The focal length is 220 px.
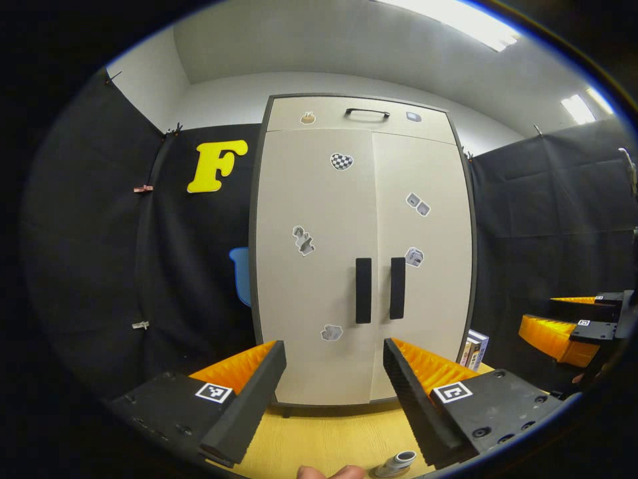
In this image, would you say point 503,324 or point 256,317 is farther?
point 503,324

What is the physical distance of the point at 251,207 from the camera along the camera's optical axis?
431mm

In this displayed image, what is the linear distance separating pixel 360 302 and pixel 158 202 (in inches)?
39.47

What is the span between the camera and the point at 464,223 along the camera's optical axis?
1.411 ft

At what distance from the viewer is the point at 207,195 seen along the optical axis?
887mm

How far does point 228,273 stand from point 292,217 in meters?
0.64

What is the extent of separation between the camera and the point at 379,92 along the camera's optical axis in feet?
3.94

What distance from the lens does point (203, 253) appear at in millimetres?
869

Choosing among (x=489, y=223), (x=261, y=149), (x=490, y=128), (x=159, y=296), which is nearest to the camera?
(x=261, y=149)

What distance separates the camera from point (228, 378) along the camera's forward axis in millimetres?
82

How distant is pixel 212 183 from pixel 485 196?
1538 millimetres

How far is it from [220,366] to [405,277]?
0.36 meters

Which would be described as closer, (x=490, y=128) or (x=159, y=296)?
(x=159, y=296)

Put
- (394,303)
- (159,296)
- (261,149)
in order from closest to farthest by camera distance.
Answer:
(394,303) < (261,149) < (159,296)

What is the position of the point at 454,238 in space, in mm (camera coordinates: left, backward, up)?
(-318, -426, 4)

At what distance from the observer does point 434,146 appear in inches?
17.68

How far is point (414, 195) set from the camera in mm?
430

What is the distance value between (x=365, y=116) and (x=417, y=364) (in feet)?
1.94

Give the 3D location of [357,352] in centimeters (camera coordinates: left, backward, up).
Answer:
(-7.9, -39.6, -27.8)

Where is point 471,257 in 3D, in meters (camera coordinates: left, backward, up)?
(-0.373, -0.424, -0.048)

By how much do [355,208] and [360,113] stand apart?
12.65 inches

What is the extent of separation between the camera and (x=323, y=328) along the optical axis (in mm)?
397

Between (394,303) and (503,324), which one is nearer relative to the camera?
(394,303)
